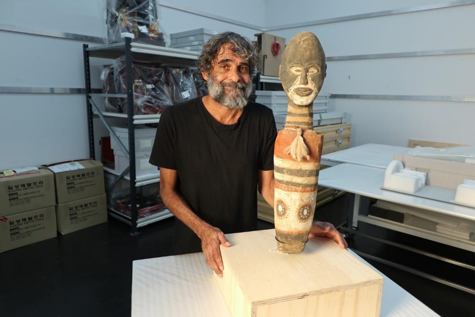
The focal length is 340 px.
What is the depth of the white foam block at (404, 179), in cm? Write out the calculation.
Edges: (384, 172), (426, 181)
Actual size ≈ 24.9 cm
Size in pixels = √((426 - 384)² + (181 - 172)²) = 43 px
Distance = focal length × actual size / size in pixels = 340 × 24.9 / 43 = 196.9 cm
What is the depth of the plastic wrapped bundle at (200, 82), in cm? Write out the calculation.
Edges: (196, 69), (203, 96)
Actual size ≈ 25.8 cm
Size in pixels = √((203 - 196)² + (96 - 69)²) = 28 px
Distance = focal length × actual size / size in pixels = 340 × 25.8 / 28 = 313.3 cm
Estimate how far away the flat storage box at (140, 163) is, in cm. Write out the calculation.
Edges: (114, 166), (157, 167)
Actual size ≈ 35.7 cm
Size in pixels = √((157 - 114)² + (167 - 166)²) = 43 px
Distance = focal length × actual size / size in pixels = 340 × 35.7 / 43 = 282.3 cm
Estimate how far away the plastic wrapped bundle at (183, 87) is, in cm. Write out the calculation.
Edges: (170, 67), (179, 103)
Actual size ≈ 32.7 cm
Size in pixels = √((179 - 170)² + (103 - 67)²) = 37 px
Distance = focal length × actual size / size in pixels = 340 × 32.7 / 37 = 300.5 cm
